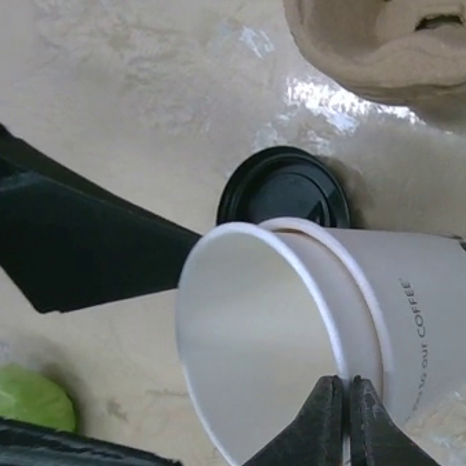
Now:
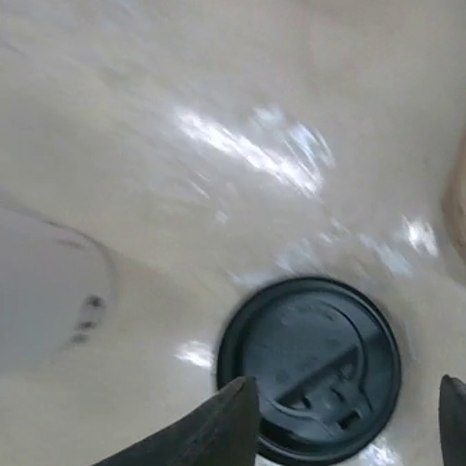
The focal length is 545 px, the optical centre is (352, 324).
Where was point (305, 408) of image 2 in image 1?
hidden
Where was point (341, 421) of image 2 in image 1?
hidden
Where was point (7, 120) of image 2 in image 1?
[66, 102]
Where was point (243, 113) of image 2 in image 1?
[207, 37]
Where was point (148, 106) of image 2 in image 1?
[143, 56]
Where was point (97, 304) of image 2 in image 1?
hidden
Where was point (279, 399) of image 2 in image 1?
hidden
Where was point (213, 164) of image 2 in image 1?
[193, 85]
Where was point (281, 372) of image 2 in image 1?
hidden
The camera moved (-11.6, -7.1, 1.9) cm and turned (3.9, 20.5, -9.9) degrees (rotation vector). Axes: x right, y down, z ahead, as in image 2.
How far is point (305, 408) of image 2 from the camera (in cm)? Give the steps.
Same point in image 1: hidden, so can't triangulate
Estimated depth ≈ 27.2 cm
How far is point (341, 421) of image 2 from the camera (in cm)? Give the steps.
Same point in image 1: hidden, so can't triangulate
Estimated depth ≈ 27.0 cm
